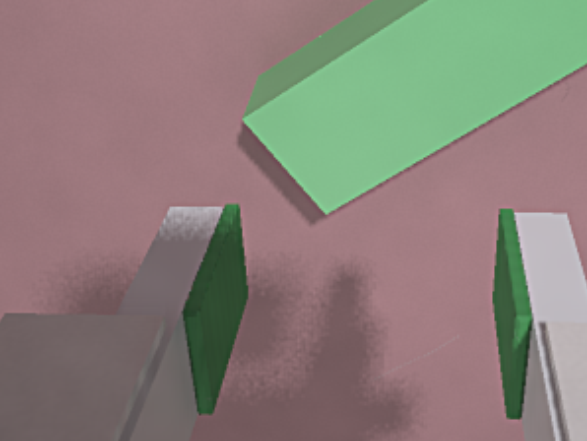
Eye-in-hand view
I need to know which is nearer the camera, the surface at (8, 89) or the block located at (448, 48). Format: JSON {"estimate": "block located at (448, 48)"}
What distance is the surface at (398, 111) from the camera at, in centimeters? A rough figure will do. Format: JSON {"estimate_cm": 20}
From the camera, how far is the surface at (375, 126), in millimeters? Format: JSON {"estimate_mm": 207}
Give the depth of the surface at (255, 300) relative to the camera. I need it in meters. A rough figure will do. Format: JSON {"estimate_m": 0.28}
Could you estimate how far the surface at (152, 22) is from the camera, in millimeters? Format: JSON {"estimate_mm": 227}
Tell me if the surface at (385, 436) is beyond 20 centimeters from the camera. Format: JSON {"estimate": true}
